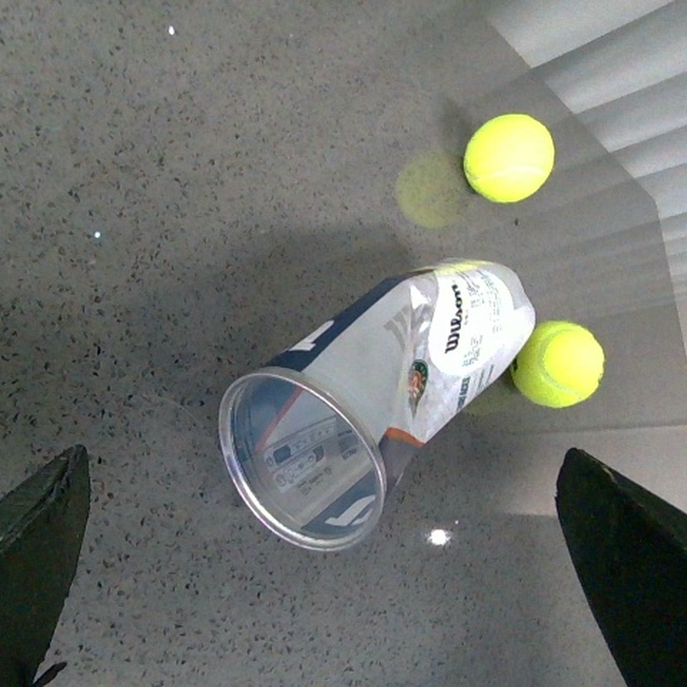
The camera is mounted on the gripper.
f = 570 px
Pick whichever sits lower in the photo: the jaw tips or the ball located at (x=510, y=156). the jaw tips
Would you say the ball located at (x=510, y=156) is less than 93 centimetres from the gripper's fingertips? yes
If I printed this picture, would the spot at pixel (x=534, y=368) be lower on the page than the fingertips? no
